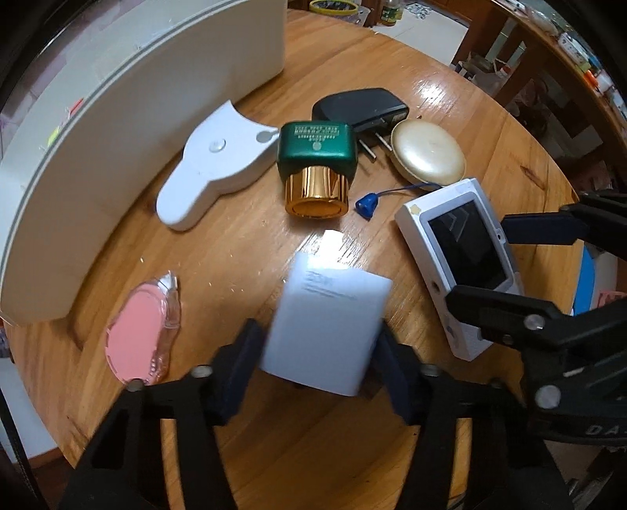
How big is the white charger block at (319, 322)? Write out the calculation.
Actual span ≈ 4.5 cm
Opposite edges: (277, 309), (375, 340)
Span in pixels = sqrt((375 - 277)^2 + (340 - 309)^2) = 103 px
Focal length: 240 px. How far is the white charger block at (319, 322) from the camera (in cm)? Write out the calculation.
Distance = focal length * actual span / span in pixels = 240 * 4.5 / 103 = 10.5 cm
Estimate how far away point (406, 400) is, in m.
0.07
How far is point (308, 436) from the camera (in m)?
0.11
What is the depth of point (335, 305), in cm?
10.1
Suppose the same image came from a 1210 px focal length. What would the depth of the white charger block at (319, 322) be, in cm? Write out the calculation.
Distance = focal length * actual span / span in pixels = 1210 * 4.5 / 103 = 52.9 cm
